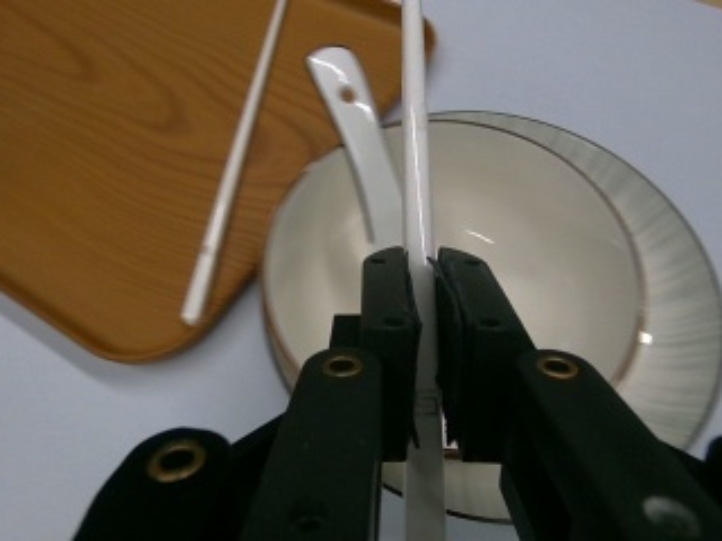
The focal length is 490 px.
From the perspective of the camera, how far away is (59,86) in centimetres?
28.9

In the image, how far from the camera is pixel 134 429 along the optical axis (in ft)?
0.643

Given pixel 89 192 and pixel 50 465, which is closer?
pixel 50 465

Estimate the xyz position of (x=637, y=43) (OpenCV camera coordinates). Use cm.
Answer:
(17.7, -14.5, 30.6)

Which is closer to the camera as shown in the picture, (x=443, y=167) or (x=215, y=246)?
(x=443, y=167)

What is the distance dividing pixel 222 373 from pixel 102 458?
0.175 ft

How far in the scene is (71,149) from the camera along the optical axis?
26.5 cm

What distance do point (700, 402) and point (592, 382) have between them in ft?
0.450

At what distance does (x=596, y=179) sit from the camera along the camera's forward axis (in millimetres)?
223

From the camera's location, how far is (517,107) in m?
0.279

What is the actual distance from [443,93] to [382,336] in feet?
0.799

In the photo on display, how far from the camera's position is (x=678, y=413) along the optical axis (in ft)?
0.549

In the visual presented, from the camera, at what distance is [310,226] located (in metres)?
0.164

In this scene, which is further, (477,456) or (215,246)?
(215,246)

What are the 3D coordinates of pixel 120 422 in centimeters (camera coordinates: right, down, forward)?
(-9.5, 6.1, 19.8)

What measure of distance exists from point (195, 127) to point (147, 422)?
0.158 m

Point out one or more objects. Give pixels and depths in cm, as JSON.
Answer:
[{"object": "cream bowl", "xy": [531, 246], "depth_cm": 18.4}, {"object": "white spoon", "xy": [357, 125], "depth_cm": 16.7}, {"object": "ribbed plate", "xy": [680, 327], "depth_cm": 18.3}, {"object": "white chopstick", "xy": [416, 170], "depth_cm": 11.6}]

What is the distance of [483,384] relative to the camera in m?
0.076
